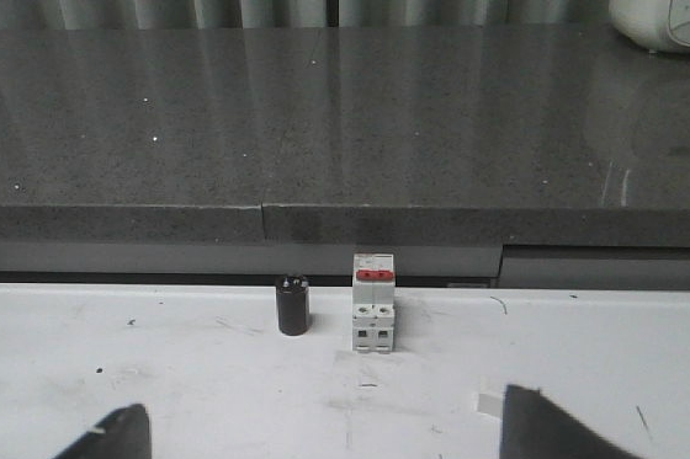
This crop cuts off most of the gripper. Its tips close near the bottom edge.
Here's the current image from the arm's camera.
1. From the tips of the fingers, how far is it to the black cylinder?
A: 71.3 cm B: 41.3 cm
B
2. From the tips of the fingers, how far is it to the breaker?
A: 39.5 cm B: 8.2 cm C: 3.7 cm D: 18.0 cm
A
